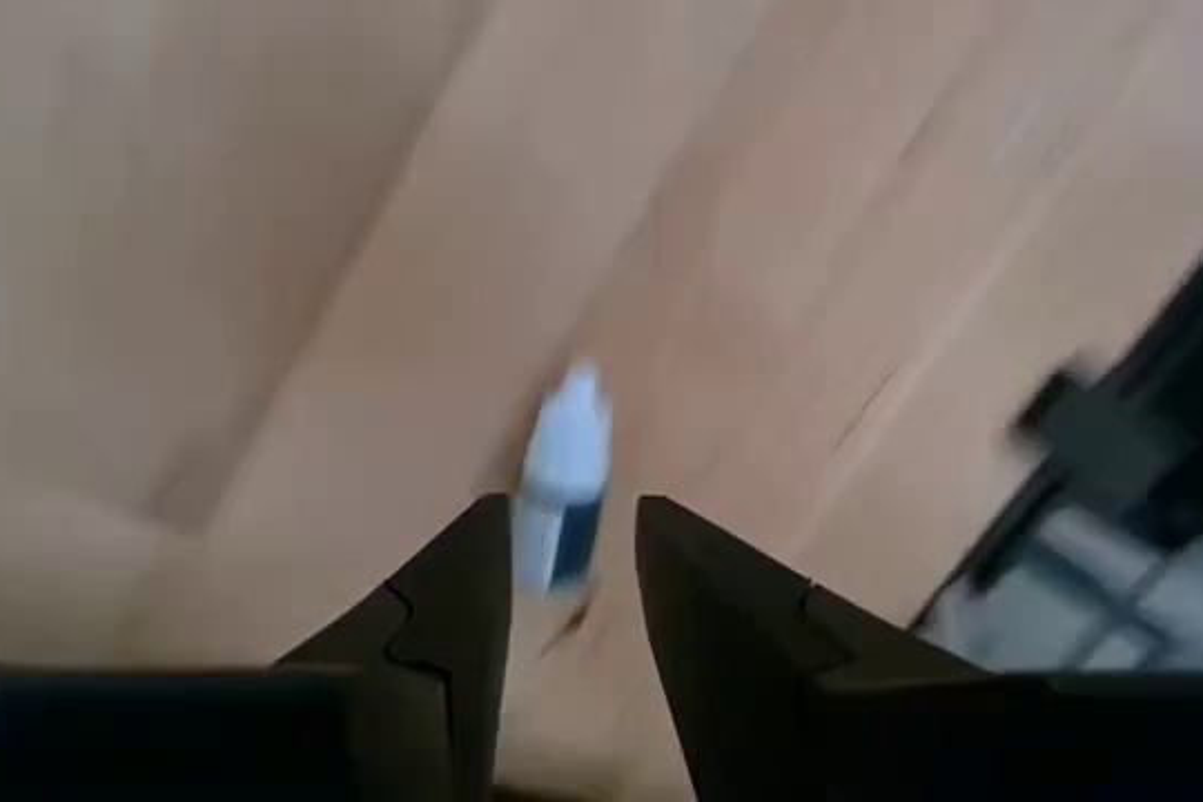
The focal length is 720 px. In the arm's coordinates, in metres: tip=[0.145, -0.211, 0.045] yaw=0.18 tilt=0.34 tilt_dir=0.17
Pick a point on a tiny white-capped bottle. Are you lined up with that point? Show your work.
Tiny white-capped bottle: at (569, 491)
Where the gripper would land: (469, 405)
Gap right in the image: about 0.022 m
Gap up in the image: about -0.021 m
Image right, in the arm's axes = (cos(yaw), sin(yaw)) = (cos(0.18), sin(0.18)) = (0.984, 0.179)
Image up, in the arm's axes = (-sin(yaw), cos(yaw)) = (-0.179, 0.984)
Move = gap right * image right + gap up * image up = 0.022 * (0.984, 0.179) + (-0.021) * (-0.179, 0.984) = (0.025, -0.017) m
Goal = tip + move = (0.145, -0.211) + (0.025, -0.017) = (0.170, -0.228) m
Distance to move = sqrt(0.025^2 + (-0.017)^2) = 0.030 m
Lined up (within 0.02 m)? 0.030 >= 0.02, so no
